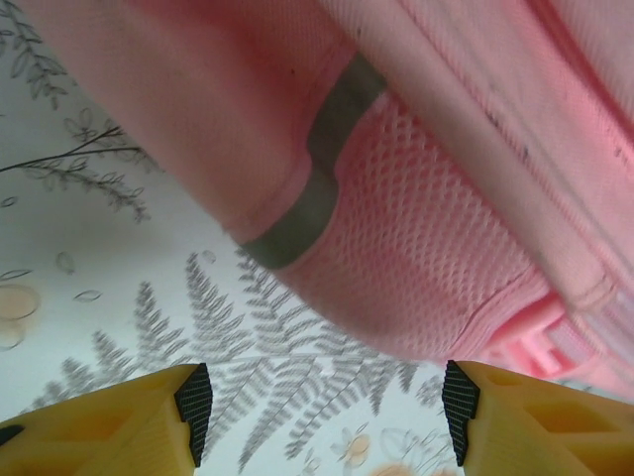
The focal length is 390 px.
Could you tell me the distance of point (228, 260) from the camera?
0.138 m

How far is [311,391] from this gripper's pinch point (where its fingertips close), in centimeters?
7.9

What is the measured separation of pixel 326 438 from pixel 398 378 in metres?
0.044

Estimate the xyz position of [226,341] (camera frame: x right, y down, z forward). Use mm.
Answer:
(-35, 39, 144)

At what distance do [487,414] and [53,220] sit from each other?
12.3 cm

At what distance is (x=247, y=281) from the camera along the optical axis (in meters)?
0.143

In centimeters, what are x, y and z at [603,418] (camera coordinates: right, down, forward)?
(4.7, 3.0, 6.3)

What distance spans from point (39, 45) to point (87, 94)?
1.5cm

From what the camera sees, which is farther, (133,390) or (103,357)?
(103,357)

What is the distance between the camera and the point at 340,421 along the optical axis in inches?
6.98

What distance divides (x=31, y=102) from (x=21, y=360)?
0.249ft

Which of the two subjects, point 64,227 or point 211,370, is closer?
point 64,227

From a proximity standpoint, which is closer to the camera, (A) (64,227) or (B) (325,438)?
(A) (64,227)

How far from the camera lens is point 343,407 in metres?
0.176

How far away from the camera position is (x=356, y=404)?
179 mm

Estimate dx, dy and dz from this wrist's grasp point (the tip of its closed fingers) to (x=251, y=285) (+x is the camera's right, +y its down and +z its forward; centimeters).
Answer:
(-2.8, -1.7, 5.0)

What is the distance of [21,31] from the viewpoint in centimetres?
10.1

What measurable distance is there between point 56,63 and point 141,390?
0.091 m

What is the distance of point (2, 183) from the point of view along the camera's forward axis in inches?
4.14

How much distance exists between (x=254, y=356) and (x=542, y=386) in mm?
104

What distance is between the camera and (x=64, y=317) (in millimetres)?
119

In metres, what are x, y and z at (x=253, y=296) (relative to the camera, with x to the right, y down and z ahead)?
(-0.025, 0.022, 0.145)

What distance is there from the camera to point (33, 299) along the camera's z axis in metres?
0.114

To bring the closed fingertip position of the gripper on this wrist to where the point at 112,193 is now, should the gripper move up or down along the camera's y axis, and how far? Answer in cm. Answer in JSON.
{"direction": "up", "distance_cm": 4.8}

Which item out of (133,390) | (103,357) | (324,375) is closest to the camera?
(133,390)

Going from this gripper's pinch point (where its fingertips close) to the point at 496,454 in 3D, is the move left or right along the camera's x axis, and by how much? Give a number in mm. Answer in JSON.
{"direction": "right", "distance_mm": 29}

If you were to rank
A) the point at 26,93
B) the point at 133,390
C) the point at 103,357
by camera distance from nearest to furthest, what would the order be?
the point at 133,390 → the point at 26,93 → the point at 103,357
